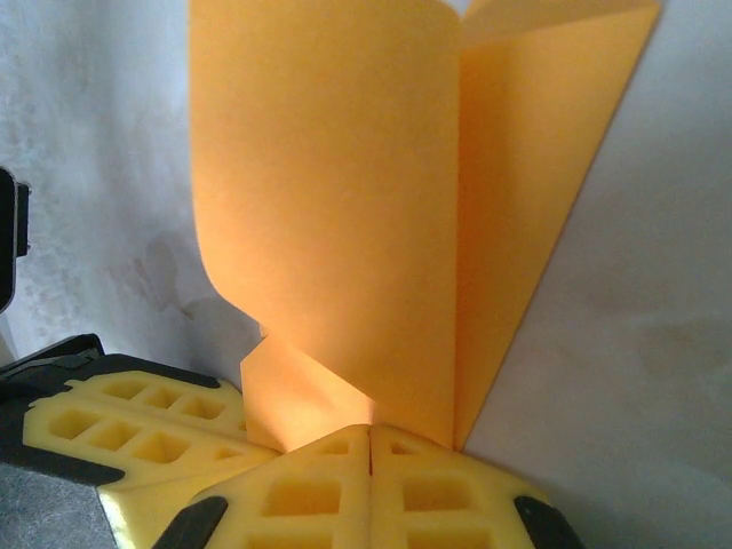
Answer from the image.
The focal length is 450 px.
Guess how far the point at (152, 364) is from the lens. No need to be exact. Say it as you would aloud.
one hundred forty millimetres
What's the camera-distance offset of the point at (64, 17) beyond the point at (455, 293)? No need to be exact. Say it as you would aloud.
ninety-one millimetres
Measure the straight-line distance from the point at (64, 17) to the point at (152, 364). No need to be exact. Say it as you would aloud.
one hundred thirty millimetres
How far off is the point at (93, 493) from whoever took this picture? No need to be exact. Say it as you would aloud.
eighty-nine millimetres
